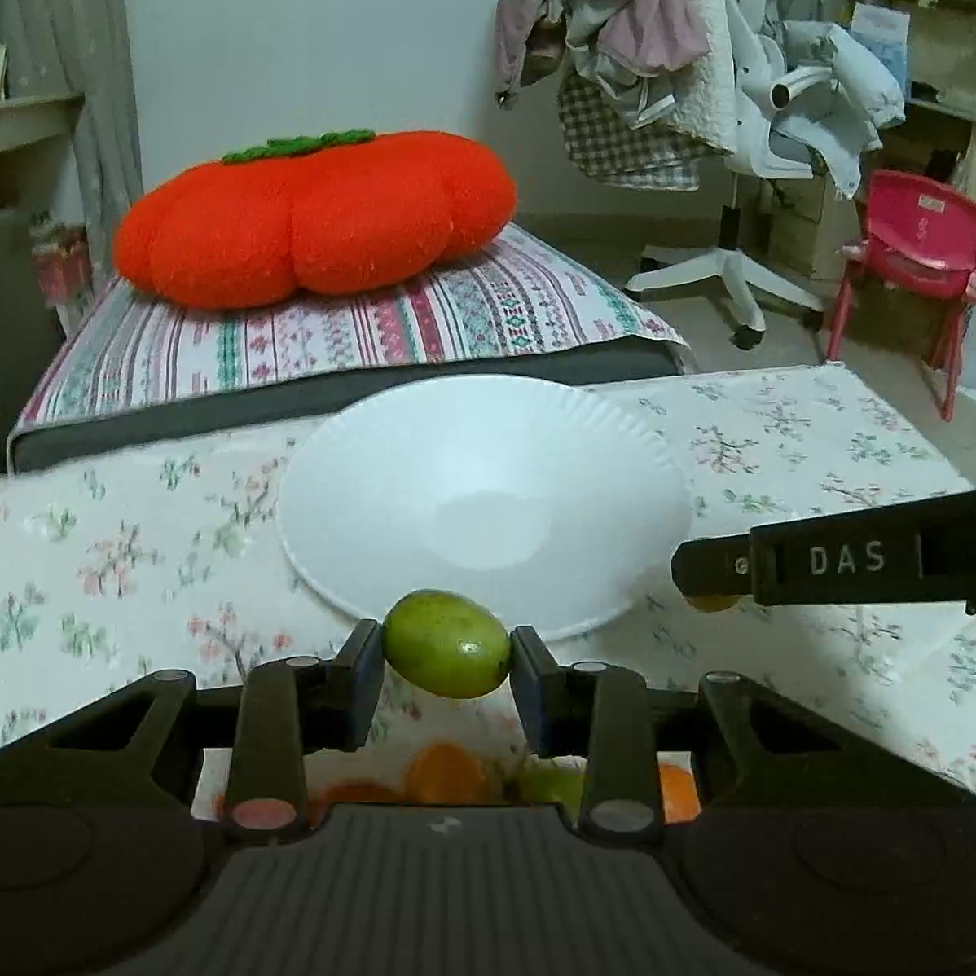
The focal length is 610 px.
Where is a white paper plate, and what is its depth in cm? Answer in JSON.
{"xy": [372, 503], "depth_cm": 33.1}
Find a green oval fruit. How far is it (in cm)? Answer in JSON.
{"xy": [446, 654], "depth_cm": 14.2}
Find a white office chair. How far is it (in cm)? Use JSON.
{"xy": [763, 152], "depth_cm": 93.4}
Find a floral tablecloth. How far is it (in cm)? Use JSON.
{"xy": [54, 560], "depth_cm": 31.2}
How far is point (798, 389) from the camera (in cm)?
46.6
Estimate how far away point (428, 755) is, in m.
0.210
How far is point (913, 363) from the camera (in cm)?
120.8
